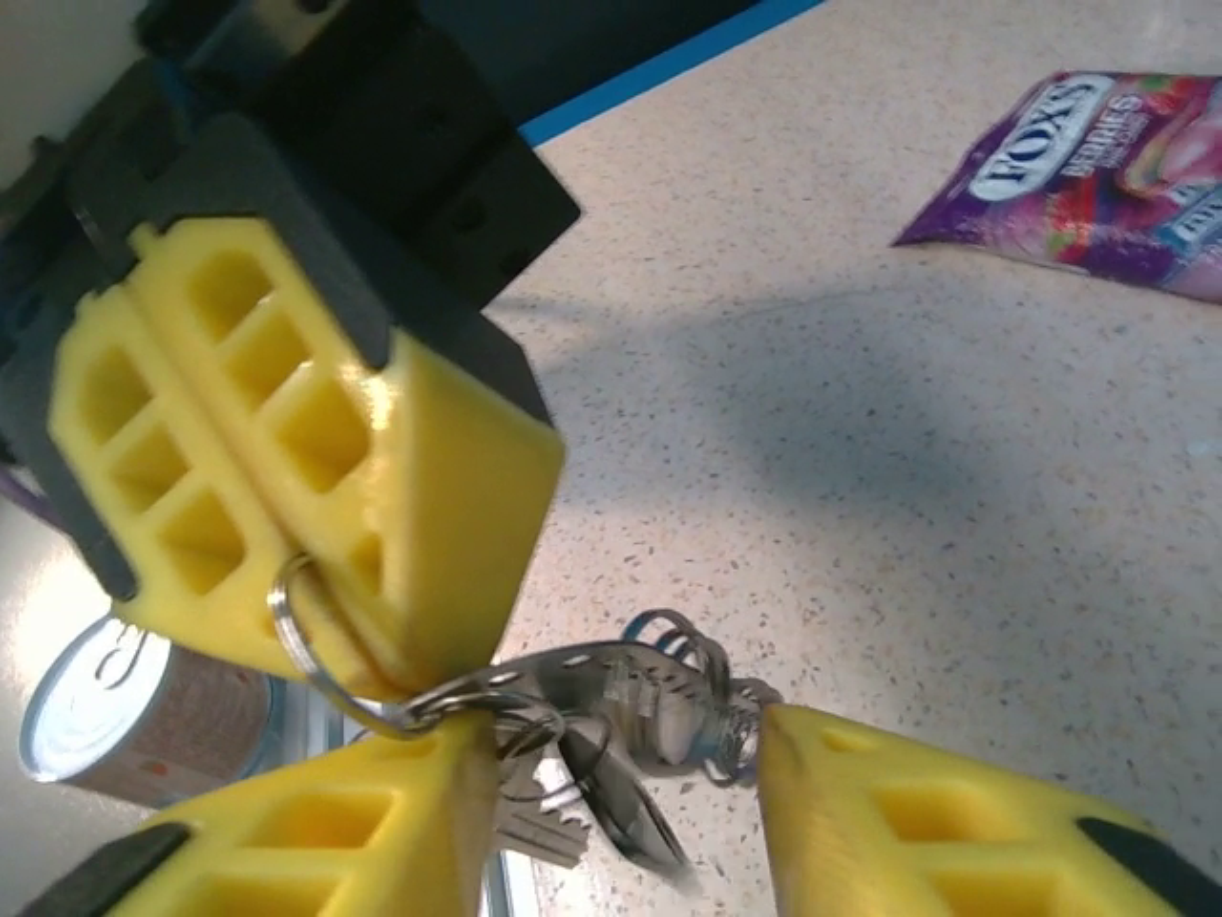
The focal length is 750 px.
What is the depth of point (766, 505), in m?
0.32
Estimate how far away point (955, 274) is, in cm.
35.9
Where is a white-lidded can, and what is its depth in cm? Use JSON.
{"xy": [142, 721], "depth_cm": 28.5}
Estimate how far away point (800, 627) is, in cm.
28.3
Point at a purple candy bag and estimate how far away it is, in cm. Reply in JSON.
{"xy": [1096, 180], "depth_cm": 32.7}
